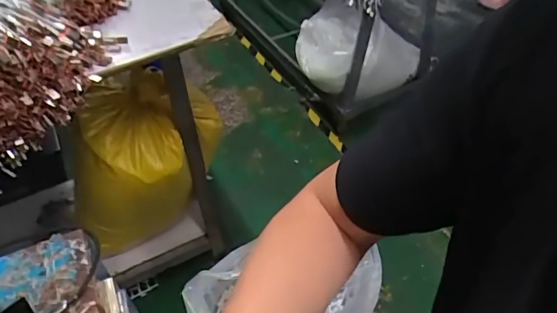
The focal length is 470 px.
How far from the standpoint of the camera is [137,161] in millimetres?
1005

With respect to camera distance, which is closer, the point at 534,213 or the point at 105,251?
the point at 534,213

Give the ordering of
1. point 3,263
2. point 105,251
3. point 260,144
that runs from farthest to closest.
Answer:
point 260,144
point 105,251
point 3,263

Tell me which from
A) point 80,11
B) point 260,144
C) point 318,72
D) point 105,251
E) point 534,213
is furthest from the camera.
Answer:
point 260,144

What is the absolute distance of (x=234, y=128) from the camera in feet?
5.985

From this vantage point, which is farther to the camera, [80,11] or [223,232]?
[223,232]

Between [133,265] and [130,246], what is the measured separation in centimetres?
5.7

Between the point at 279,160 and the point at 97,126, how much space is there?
850 mm

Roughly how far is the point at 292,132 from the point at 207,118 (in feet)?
2.503

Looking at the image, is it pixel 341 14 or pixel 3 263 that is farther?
pixel 341 14

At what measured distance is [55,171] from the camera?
4.986ft

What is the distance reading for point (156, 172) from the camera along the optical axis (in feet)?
3.373

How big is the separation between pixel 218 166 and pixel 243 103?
1.094 ft

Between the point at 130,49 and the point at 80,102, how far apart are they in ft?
0.422

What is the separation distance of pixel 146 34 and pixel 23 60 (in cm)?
29.5

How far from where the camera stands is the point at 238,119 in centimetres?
183.6

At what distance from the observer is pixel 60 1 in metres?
0.819

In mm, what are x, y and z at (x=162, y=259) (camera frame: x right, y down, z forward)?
(-326, 288, 1323)

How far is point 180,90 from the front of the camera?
1050 millimetres

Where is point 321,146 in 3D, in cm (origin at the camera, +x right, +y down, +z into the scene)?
(16.5, -3.8, 180.4)

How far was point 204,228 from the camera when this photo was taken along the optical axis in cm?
135.1

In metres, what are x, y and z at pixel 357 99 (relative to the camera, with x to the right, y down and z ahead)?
(0.283, -0.204, 1.680)

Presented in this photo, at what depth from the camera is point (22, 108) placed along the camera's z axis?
2.154 feet
